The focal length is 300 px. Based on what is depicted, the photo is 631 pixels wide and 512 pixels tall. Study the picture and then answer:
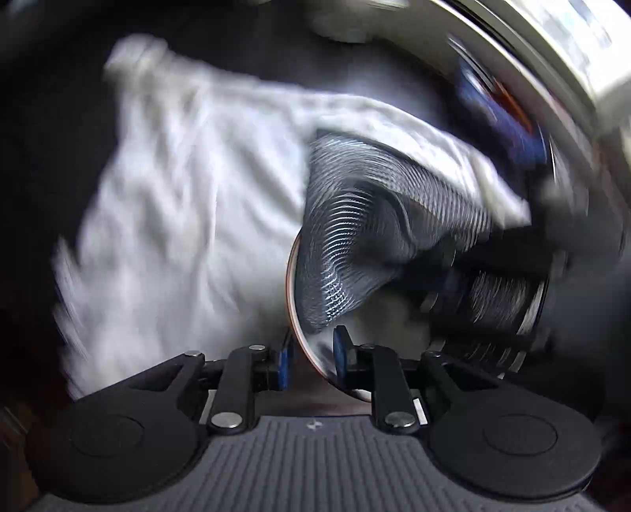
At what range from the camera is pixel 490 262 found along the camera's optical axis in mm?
125

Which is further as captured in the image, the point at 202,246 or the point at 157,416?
the point at 202,246

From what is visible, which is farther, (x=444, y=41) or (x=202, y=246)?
(x=444, y=41)

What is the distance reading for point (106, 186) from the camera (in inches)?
6.27

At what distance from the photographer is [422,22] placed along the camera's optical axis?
29.2cm

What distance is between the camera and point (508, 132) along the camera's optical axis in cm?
30.6

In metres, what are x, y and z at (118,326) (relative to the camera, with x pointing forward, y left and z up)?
(0.143, 0.117, -0.040)

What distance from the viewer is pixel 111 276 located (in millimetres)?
149

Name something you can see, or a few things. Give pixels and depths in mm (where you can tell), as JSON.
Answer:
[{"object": "white bowl", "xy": [294, 290], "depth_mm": 124}, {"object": "blue packet", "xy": [501, 113], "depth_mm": 284}, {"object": "white towel", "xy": [178, 221], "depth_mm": 168}, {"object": "window ledge", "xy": [553, 60]}]

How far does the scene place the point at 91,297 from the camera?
0.142m

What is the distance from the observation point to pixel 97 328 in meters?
0.138

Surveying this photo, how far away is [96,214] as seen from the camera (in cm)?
15.1

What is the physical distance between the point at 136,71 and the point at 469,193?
13.83 inches

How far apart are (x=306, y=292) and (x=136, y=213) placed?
0.405 feet

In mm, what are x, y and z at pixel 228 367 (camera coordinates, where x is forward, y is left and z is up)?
(83, 27, -33)

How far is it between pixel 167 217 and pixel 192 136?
2.70 inches

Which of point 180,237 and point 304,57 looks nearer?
point 180,237

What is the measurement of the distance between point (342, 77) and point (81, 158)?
0.267m
